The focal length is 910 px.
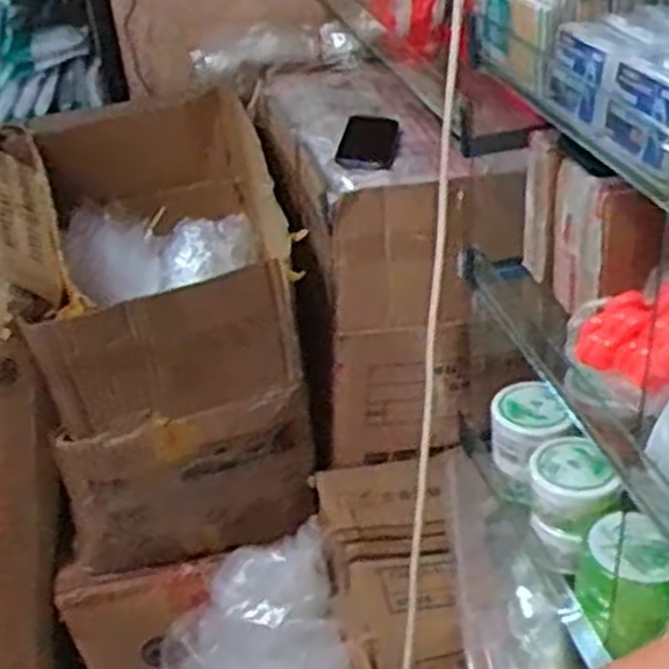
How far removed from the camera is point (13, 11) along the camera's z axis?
2272 millimetres

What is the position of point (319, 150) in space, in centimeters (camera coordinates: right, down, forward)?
(-2.0, -25.0, 125.2)

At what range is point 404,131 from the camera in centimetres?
126.4

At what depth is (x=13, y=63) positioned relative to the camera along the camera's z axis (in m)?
1.757

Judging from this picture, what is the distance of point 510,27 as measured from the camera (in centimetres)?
82.2

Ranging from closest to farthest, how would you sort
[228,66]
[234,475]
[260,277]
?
[260,277]
[234,475]
[228,66]

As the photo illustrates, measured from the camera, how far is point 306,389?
1263 mm

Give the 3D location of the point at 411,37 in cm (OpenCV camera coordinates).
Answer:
(9.9, -38.3, 120.0)

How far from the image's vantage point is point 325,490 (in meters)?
1.342

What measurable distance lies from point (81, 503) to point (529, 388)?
0.632m

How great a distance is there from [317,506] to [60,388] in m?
0.424

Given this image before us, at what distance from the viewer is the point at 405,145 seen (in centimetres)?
124.3

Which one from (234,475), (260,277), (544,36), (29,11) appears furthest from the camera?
(29,11)

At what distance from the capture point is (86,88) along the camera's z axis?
185.7 centimetres

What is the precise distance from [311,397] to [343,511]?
0.626 feet

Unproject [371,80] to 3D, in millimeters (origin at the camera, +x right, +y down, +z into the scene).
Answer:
(61, -428, 1563)

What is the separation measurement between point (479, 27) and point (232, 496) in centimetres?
72.5

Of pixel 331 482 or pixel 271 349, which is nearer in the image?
pixel 271 349

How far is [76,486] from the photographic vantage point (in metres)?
1.230

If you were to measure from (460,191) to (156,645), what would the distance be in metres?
0.798

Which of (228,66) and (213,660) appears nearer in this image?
(213,660)

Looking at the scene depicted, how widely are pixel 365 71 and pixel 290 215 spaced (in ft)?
1.307

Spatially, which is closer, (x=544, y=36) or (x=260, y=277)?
(x=544, y=36)
